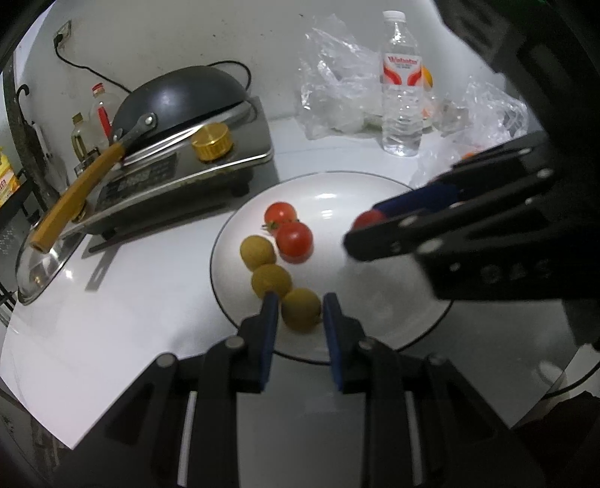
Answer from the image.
In the depth comparison of the point at (229, 403) and the point at (234, 184), the closer one is the point at (229, 403).
Seen from the camera, the point at (183, 125) lies further off than the point at (338, 435) by about 181 millimetres.
The distance between the lens and the point at (340, 327) is 89 millimetres.
From the viewpoint of this photo, the point at (293, 388) is 113 millimetres away.
